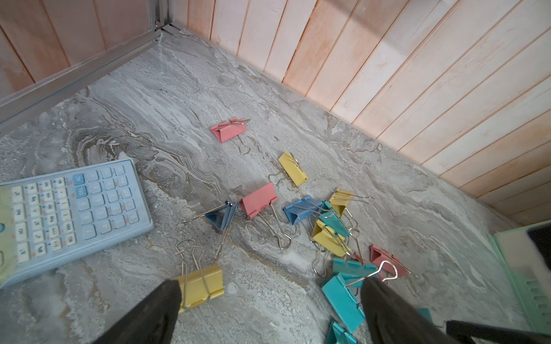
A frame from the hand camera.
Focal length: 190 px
If the picture were mirrored horizontally, on which side of the yellow-and-blue calculator at x=68, y=215 would the yellow binder clip at x=203, y=285 show up, right or left?
Left

From the camera's view, does putting your hand on the left side of the yellow binder clip at x=203, y=285 and pushing move the yellow binder clip at x=203, y=285 toward the yellow-and-blue calculator at x=68, y=215?
No

